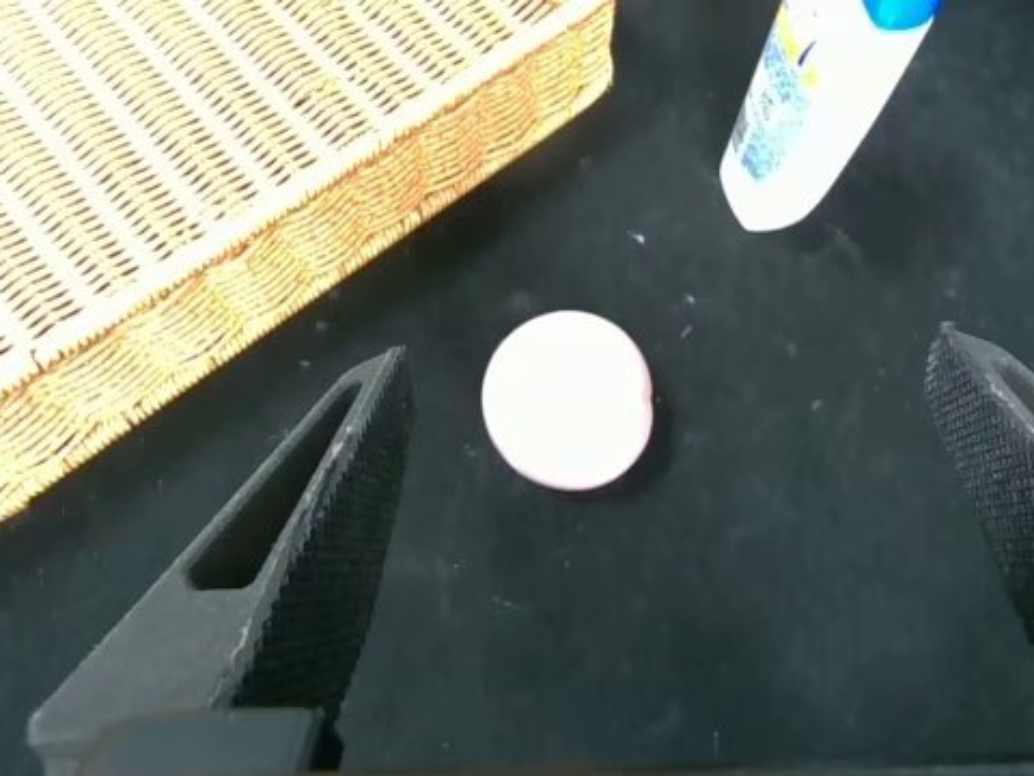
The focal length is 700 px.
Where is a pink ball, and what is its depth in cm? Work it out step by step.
Position in the image: (567, 380)
Edge pixels: (567, 311), (567, 490)
Span in the image = 490 - 311 = 179 px
Real span ≈ 6.7 cm
Depth = focal length · real span / span in the image = 700 · 6.7 / 179 = 26.2 cm
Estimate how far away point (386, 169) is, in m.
0.272
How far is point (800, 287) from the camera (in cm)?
32.3
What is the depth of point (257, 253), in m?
0.251
